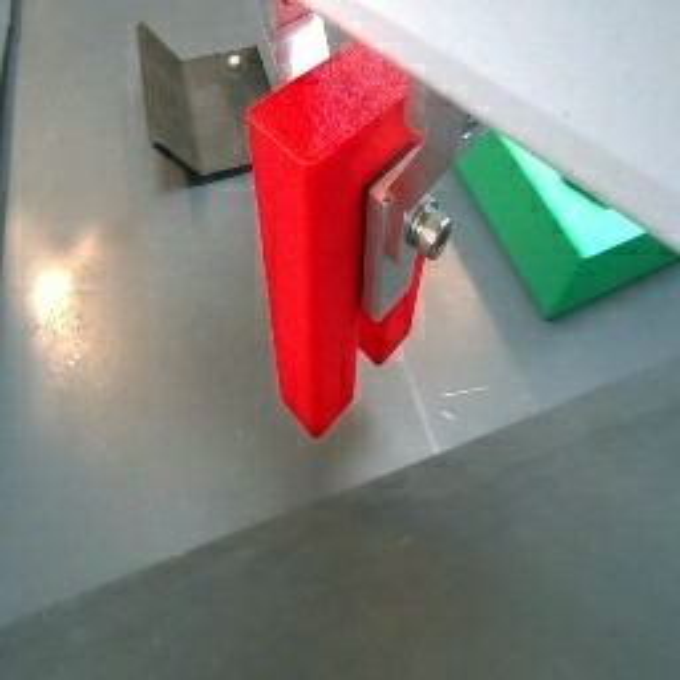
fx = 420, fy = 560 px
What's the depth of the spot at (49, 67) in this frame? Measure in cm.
about 37.4 cm
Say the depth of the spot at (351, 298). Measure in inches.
about 5.0 in
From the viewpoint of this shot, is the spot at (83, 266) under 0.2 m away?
nope
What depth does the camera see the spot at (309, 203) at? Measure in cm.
about 9.4 cm
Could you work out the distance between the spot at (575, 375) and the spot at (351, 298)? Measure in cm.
about 20.3 cm
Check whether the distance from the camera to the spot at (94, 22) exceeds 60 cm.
nope
